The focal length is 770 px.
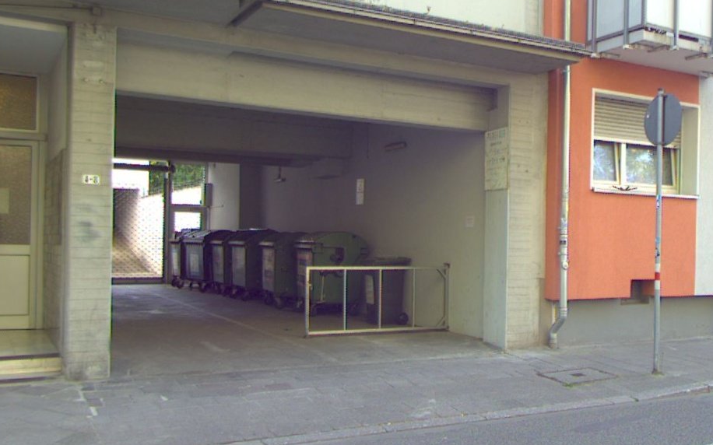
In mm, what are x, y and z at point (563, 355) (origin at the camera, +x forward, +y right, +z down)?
(9320, 2574, 1586)

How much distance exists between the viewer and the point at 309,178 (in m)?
16.4

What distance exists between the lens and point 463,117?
10309 mm

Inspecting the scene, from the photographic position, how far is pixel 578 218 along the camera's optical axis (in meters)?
10.3

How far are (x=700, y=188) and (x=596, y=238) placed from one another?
2.26m

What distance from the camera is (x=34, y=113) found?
9.85 meters

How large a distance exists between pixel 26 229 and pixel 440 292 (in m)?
5.65

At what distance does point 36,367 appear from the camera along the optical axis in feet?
25.6

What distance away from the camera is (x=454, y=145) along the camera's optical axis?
1131cm

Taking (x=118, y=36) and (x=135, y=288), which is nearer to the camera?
(x=118, y=36)

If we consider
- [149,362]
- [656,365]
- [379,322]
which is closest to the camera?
[149,362]

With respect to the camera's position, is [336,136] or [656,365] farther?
[336,136]

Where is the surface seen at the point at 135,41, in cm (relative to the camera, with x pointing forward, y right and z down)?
(847, -234, -186)

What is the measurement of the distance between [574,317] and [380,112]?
3.84 metres

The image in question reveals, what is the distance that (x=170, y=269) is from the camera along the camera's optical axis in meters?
21.9

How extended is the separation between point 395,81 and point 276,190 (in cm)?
870

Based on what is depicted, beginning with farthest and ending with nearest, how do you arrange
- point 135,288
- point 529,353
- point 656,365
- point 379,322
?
point 135,288 > point 379,322 > point 529,353 > point 656,365

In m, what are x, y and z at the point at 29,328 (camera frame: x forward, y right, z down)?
(9.78, -3.99, 1.26)

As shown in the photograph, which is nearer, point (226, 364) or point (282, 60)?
point (226, 364)

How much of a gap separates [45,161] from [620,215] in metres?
7.67

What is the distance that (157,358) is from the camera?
335 inches

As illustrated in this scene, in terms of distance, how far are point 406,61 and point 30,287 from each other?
5347 millimetres

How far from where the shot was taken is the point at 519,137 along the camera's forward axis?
10.0 meters
